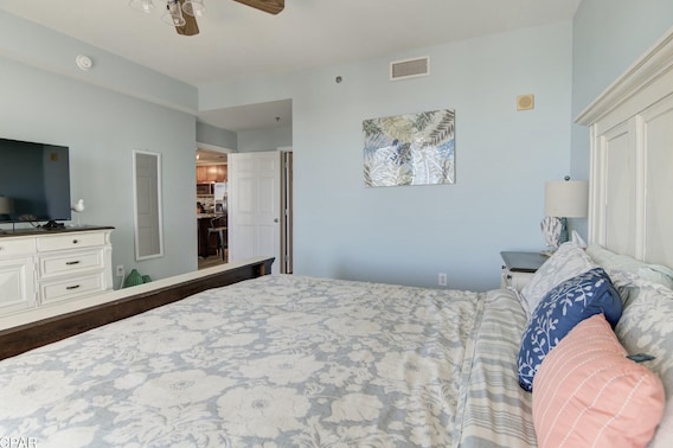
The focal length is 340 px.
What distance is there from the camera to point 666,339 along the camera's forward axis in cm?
73

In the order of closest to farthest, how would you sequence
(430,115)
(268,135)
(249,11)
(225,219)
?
(249,11), (430,115), (268,135), (225,219)

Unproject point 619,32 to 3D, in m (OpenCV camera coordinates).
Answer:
(1.50, -1.02, 1.80)

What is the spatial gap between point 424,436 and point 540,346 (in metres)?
0.43

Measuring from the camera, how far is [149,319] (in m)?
1.48

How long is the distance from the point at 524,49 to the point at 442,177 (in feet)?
4.18

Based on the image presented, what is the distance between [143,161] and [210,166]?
554 centimetres

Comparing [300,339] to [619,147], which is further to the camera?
[619,147]

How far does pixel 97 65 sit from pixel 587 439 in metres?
4.17

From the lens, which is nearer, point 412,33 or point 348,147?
point 412,33

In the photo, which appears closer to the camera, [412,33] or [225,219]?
[412,33]

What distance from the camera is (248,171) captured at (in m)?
5.40

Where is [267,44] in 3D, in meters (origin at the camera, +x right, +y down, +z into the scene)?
(-0.65, -1.69, 3.13)

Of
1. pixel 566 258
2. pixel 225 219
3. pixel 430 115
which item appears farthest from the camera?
pixel 225 219

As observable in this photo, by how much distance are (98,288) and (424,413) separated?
319 centimetres

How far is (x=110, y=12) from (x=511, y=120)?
3408mm

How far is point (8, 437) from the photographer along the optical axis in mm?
731

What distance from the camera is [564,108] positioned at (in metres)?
2.85

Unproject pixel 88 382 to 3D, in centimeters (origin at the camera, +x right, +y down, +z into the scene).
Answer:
(-70, 44, 95)

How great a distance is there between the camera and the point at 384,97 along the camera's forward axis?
3401mm

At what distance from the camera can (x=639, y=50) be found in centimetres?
154

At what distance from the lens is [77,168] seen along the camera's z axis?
3.26 meters

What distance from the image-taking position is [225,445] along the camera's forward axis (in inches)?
28.5
